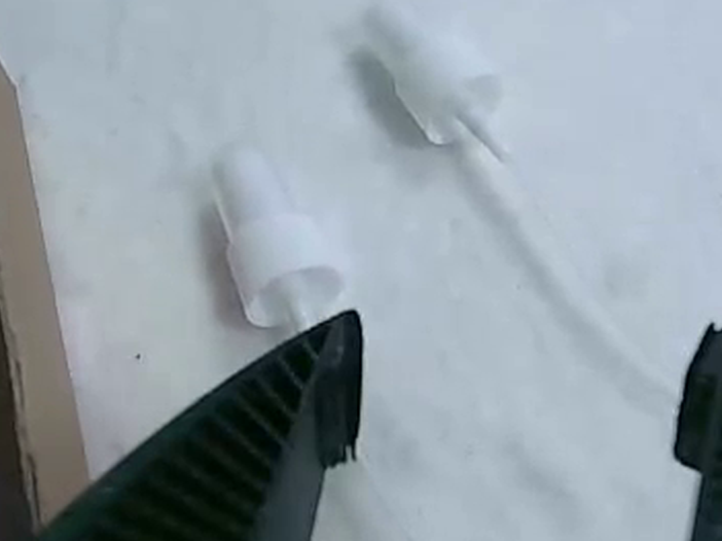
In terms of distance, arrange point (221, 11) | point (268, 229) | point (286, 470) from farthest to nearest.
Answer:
1. point (221, 11)
2. point (268, 229)
3. point (286, 470)

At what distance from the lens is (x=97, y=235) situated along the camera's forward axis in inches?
9.72

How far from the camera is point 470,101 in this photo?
248mm

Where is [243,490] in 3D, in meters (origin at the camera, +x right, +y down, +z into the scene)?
(-0.013, 0.024, 0.103)

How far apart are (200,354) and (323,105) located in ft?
0.263

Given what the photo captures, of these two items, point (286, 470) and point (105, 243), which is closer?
point (286, 470)

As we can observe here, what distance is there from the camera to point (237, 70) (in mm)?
270

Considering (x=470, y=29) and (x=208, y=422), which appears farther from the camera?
(x=470, y=29)

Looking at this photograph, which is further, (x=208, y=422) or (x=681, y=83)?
(x=681, y=83)

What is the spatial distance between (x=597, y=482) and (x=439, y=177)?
0.293 feet

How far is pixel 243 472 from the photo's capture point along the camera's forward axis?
106 millimetres

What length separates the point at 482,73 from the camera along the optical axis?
0.246m

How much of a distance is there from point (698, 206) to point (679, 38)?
60 millimetres

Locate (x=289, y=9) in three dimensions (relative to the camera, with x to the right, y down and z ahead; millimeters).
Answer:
(-22, -79, 281)

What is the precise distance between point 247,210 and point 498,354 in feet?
0.233

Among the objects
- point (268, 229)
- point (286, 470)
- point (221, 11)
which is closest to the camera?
point (286, 470)

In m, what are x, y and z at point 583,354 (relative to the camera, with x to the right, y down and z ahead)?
(0.055, 0.021, 0.229)

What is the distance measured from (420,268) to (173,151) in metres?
0.077

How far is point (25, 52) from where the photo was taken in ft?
0.902

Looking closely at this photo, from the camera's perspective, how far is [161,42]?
10.88 inches

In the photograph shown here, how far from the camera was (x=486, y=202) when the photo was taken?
245 mm

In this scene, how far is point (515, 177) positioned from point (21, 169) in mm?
128

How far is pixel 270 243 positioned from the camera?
0.217 m
